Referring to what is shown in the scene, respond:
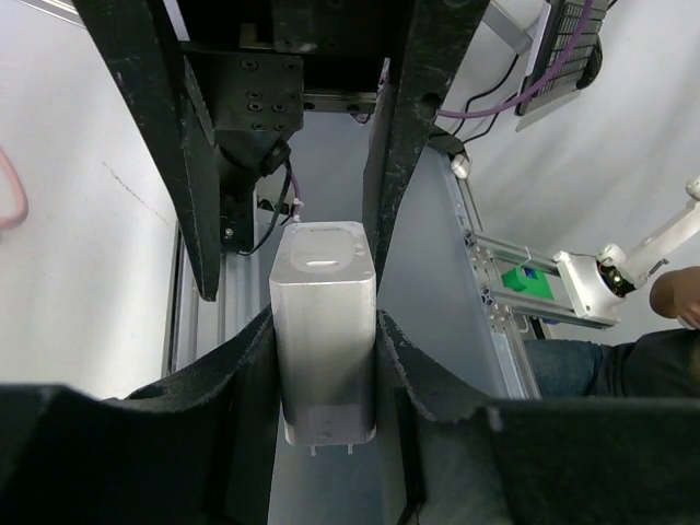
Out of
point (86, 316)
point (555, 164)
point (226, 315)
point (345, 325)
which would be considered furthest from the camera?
point (555, 164)

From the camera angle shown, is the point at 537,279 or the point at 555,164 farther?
the point at 555,164

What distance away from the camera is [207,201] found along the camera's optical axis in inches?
6.34

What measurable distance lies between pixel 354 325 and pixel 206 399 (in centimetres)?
5.3

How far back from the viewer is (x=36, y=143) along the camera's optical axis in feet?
1.473

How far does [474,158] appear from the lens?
116.7 cm

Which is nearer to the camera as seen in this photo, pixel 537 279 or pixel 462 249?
pixel 462 249

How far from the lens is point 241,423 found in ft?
0.284

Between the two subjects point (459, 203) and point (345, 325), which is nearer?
point (345, 325)

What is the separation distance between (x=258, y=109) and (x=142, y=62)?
0.209ft

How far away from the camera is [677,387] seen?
853mm

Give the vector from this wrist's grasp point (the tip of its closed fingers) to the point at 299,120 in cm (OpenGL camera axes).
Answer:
(-1.5, 8.0, -3.4)

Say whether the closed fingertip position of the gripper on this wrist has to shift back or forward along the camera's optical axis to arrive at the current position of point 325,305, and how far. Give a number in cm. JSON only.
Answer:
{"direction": "back", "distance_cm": 3.7}

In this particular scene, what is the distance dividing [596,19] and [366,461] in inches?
30.11

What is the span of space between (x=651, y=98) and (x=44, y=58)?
4.108ft

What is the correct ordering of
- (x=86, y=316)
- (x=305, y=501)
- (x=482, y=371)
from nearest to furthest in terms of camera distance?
(x=86, y=316) → (x=305, y=501) → (x=482, y=371)

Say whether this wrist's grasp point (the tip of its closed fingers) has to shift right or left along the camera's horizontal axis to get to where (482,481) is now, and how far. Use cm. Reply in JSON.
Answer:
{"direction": "right", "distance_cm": 1.9}

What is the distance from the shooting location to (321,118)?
75.1 centimetres

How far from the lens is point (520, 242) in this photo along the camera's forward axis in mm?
1614

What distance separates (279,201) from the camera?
22.14 inches

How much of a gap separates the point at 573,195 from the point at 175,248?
1.323 m

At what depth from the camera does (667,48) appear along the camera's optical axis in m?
0.924

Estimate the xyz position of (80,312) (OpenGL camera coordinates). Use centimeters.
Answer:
(-25.0, -4.4, -39.6)

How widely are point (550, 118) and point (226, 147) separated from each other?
935 millimetres

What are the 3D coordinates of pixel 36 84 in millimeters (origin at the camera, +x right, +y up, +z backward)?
(-355, 206, -482)

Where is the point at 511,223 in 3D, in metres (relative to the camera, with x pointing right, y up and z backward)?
(0.570, 0.146, -1.496)

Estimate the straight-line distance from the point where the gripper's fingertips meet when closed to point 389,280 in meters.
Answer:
0.506
